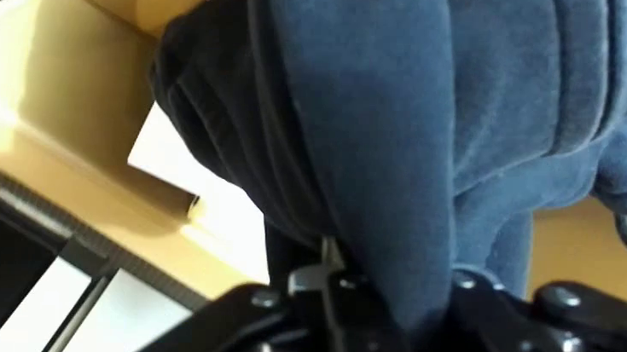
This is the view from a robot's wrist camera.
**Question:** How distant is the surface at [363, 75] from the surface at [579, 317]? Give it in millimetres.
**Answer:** approximately 60 mm

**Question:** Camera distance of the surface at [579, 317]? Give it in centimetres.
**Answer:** approximately 11.8 cm

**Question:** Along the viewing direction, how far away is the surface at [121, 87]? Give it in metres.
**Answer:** approximately 0.826 m

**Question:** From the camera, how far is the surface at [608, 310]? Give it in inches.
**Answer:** approximately 4.8 in

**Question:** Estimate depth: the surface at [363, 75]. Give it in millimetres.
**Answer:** approximately 121 mm

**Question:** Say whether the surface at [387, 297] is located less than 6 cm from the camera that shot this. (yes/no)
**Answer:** no

